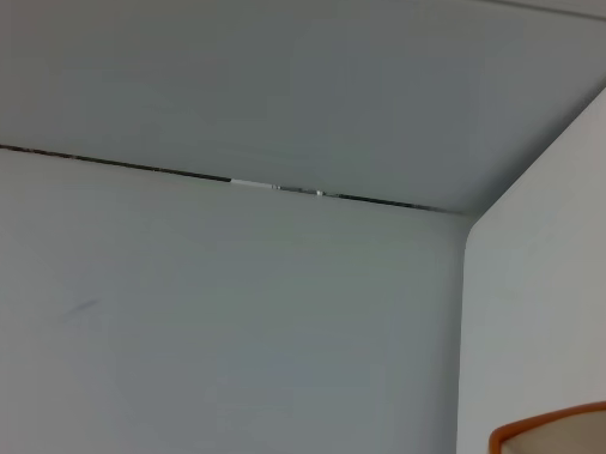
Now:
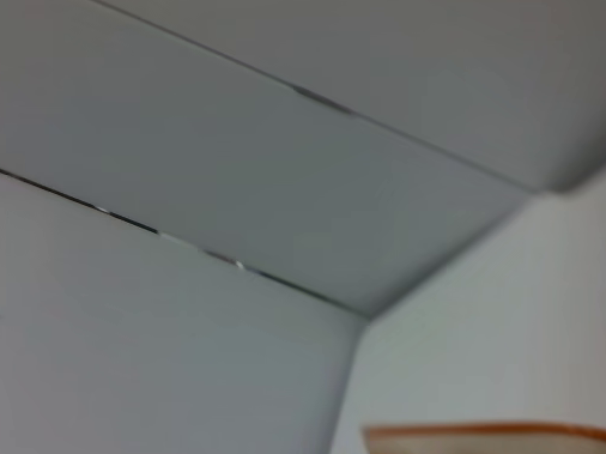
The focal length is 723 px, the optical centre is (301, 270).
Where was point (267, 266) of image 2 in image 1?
[351, 188]
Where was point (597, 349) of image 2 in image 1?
out of view
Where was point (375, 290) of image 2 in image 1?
[474, 185]
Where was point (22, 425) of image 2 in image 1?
[149, 404]
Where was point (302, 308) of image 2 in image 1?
[398, 223]
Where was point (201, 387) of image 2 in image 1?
[314, 328]
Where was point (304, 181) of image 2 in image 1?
[370, 85]
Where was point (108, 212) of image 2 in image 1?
[175, 173]
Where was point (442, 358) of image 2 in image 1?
[571, 244]
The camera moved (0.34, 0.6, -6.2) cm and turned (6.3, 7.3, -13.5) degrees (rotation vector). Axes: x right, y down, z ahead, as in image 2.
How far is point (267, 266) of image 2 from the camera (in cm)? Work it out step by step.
Match in image 1: (351, 188)
Lens distortion: small
Without the rotation = (351, 188) rotated by (-6.3, -7.3, 13.5) degrees = (268, 270)
Shift in y = 270 - 266 = 4 px, too small to triangulate
Estimated depth ≈ 91.3 cm
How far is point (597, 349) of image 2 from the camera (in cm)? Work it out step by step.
Match in image 1: out of view, so can't triangulate
Estimated depth ≈ 45.9 cm
